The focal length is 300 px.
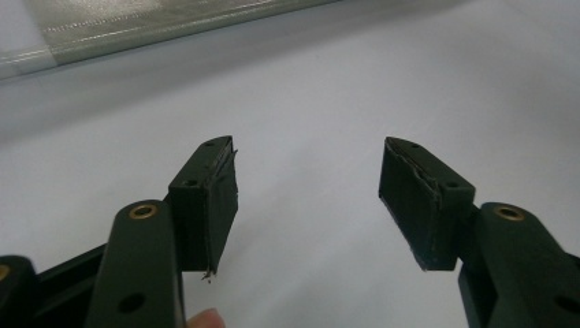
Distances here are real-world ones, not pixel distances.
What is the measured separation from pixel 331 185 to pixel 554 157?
187 mm

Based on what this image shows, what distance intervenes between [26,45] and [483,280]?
0.24 meters

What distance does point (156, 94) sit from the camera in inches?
6.76

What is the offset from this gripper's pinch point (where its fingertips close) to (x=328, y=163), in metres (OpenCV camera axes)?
(0.018, 0.004, 0.066)

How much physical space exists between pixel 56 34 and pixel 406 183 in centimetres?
21.2

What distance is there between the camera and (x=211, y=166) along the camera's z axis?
0.08 metres

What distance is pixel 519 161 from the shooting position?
21.1 centimetres

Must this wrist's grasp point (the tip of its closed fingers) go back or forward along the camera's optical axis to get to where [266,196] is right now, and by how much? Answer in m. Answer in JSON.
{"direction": "forward", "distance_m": 0.046}

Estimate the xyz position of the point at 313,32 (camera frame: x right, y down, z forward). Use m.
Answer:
(0.019, -0.106, 0.236)

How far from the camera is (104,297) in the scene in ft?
0.16

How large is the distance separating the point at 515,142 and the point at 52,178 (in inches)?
11.48

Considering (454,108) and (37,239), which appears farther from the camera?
(454,108)

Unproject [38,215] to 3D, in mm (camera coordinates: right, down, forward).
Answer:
(-108, 22, 126)

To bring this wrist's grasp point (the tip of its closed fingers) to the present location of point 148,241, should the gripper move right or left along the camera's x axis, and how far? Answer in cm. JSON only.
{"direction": "left", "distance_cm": 3.4}

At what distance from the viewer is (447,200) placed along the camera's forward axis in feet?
0.25

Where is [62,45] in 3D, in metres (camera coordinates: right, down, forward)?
(-0.131, -0.068, 0.170)

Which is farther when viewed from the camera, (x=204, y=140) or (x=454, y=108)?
(x=454, y=108)

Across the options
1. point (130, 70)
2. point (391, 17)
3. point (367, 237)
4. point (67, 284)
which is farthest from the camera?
point (391, 17)

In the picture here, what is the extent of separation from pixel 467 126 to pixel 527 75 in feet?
0.39

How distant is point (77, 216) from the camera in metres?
0.13

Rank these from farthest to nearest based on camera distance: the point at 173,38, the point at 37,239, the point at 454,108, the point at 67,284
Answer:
the point at 454,108 > the point at 173,38 > the point at 37,239 > the point at 67,284

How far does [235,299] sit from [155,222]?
0.241 feet

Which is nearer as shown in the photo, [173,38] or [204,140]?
[204,140]

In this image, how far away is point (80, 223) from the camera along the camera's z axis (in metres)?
0.13

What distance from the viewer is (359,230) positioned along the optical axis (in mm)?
155

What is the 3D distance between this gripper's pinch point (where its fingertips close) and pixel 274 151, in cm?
6.3

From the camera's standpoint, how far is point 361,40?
24.5 centimetres
